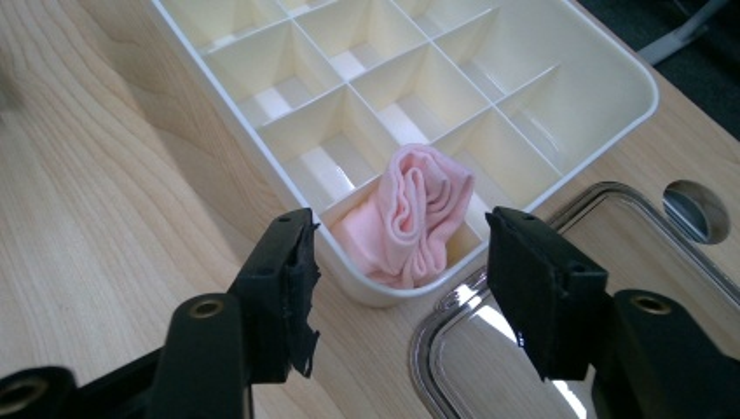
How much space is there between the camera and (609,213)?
0.256m

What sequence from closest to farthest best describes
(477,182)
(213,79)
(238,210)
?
(213,79) < (238,210) < (477,182)

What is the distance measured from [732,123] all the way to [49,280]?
1550 mm

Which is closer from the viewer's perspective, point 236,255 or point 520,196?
point 236,255

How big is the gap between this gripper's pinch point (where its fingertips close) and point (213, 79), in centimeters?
11.8

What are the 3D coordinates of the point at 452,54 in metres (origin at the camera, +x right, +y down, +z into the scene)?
(0.059, -0.108, 0.265)

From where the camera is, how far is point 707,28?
114.7cm

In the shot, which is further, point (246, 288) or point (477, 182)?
point (477, 182)

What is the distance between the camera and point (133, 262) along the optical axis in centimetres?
21.1

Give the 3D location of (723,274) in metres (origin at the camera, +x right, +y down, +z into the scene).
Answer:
(0.230, 0.043, 0.245)

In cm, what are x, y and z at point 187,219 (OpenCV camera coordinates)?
(-10.7, 0.6, 22.4)

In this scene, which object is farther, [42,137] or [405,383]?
[42,137]

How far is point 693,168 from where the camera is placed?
0.281m

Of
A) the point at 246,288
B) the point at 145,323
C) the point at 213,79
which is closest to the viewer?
the point at 246,288

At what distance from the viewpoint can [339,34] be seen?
0.262 meters

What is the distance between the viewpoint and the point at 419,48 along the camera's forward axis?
232 millimetres

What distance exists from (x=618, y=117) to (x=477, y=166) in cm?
8.5

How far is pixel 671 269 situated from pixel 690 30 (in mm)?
1323

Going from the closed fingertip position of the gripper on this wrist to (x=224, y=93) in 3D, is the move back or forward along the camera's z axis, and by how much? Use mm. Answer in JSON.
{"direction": "forward", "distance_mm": 56}

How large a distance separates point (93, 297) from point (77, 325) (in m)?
0.015

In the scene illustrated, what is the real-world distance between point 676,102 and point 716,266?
139mm

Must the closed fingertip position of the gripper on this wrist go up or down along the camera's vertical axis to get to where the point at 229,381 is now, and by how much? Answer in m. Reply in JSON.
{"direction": "down", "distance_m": 0.018}

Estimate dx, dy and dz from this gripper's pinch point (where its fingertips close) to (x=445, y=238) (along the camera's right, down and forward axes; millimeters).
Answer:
(29, 8, 78)

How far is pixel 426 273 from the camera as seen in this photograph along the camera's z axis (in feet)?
0.602

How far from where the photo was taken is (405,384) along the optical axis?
20.3 centimetres

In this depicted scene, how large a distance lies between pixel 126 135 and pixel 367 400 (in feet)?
0.711

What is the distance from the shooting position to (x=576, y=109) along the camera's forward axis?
0.243 metres
